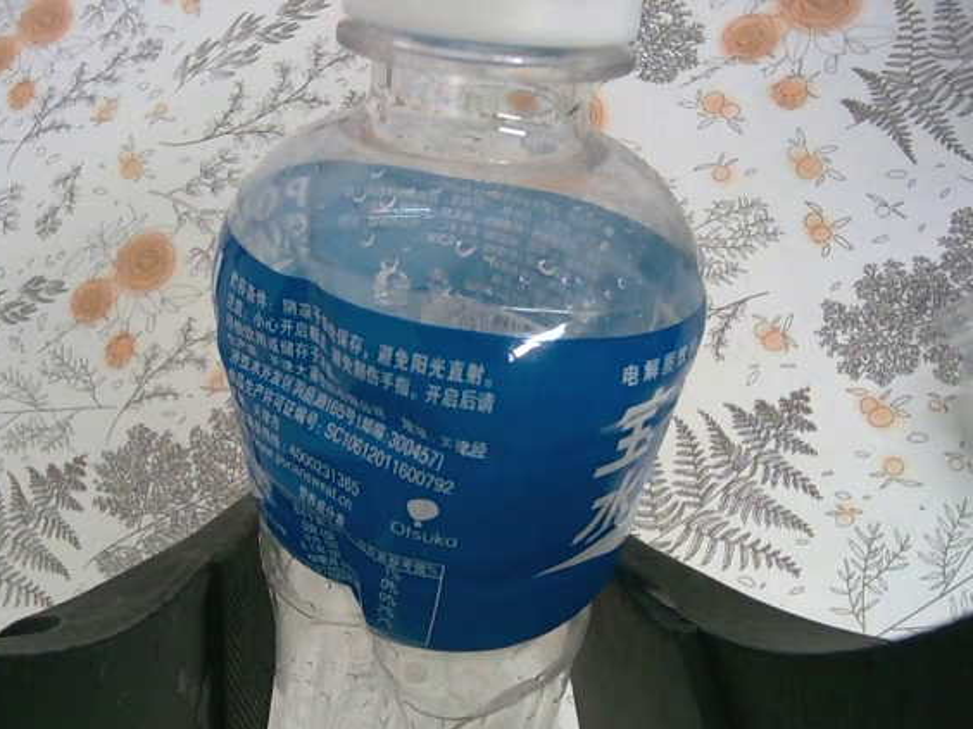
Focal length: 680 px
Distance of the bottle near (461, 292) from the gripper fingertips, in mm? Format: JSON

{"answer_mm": 84}

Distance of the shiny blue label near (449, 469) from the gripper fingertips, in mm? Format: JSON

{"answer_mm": 75}

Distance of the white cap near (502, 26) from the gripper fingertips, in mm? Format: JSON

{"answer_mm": 97}

